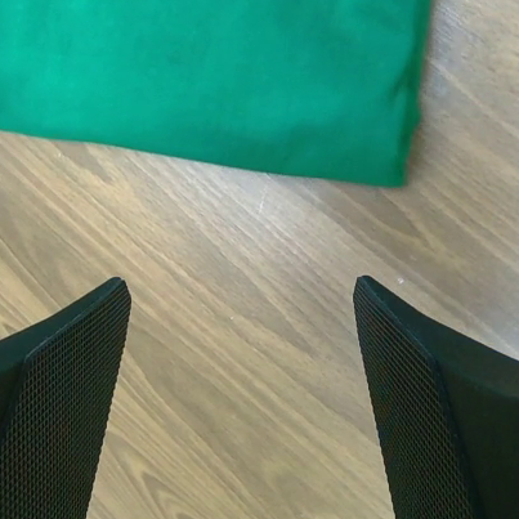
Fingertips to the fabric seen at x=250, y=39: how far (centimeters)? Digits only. 11.1
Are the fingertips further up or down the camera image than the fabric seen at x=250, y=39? down
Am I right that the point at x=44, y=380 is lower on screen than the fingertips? yes
